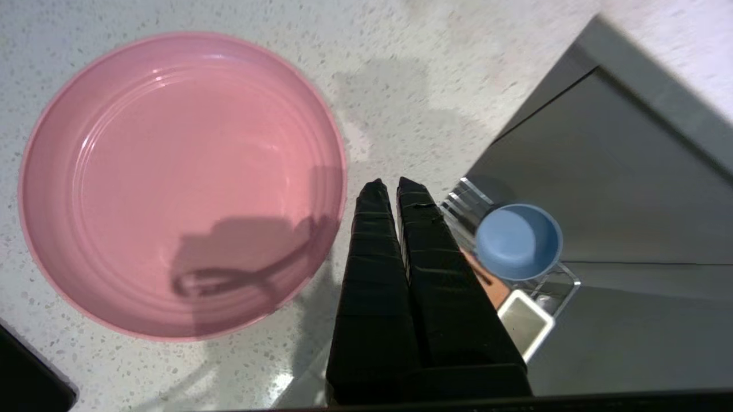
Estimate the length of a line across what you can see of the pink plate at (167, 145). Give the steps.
True size: about 20.2 cm
Opposite edges: (132, 44), (233, 330)
Apparent size = sqrt((233 - 132)^2 + (330 - 44)^2) = 303 px
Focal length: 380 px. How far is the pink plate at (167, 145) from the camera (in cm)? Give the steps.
Distance from the camera = focal length * true size / apparent size = 380 * 20.2 / 303 = 25.3 cm
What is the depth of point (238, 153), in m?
0.263
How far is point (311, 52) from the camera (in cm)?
28.0
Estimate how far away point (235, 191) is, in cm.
25.9
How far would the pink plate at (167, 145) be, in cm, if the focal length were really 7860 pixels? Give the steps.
Distance from the camera = focal length * true size / apparent size = 7860 * 20.2 / 303 = 524.0 cm
